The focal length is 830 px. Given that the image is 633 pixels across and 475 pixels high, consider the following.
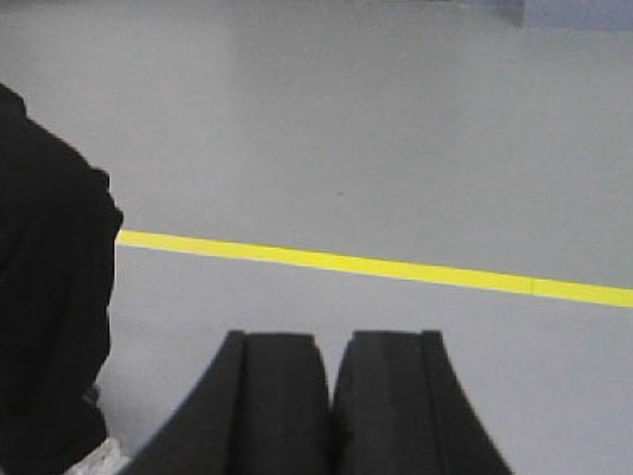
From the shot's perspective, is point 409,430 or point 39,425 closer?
point 409,430

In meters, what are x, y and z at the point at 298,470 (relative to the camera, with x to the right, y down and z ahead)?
(-0.002, 0.027, 0.099)

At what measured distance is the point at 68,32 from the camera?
2.98 meters

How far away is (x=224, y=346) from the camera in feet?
0.42

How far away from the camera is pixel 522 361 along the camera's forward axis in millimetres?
1402

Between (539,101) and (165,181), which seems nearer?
(165,181)

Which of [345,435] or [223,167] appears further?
[223,167]

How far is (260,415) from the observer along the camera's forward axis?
107 millimetres

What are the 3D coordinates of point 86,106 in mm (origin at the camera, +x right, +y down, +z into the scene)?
(-665, -380, 2414)

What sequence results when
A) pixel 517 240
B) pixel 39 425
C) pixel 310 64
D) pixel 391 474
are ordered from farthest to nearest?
pixel 310 64
pixel 517 240
pixel 39 425
pixel 391 474

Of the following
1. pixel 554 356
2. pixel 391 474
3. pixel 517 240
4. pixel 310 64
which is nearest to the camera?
pixel 391 474

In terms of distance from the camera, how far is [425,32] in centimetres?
273.9

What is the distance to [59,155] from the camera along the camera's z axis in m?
1.01

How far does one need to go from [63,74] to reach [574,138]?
62.42 inches

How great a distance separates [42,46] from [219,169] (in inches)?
47.01

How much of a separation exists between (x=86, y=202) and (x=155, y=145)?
1.18 metres

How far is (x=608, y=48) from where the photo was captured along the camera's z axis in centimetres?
252.0

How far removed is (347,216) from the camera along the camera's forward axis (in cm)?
181.9

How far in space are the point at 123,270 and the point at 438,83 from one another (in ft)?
3.74

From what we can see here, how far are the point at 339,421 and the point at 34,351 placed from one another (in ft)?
3.39

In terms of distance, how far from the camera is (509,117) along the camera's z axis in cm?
217.7

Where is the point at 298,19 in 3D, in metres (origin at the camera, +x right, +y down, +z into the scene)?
(-0.063, -0.784, 2.939)

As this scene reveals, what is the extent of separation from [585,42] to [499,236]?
1.15 meters
